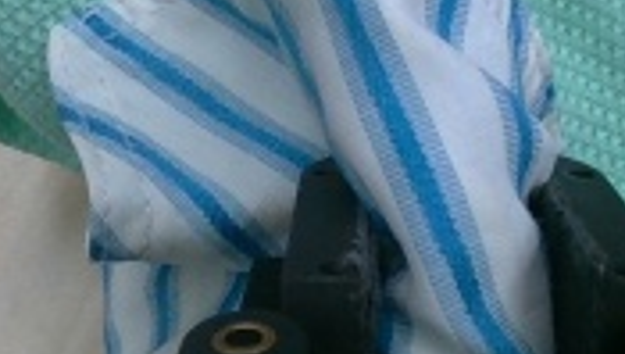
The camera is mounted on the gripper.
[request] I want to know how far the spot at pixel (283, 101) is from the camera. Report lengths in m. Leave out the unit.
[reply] 0.096
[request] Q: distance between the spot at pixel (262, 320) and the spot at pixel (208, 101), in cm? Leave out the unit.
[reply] 3.4
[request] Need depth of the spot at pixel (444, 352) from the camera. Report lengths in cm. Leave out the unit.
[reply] 8.5
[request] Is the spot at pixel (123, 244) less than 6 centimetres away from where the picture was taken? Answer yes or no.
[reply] no
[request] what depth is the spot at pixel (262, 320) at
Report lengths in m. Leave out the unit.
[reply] 0.075
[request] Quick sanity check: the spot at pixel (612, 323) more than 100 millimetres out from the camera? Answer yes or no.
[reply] no
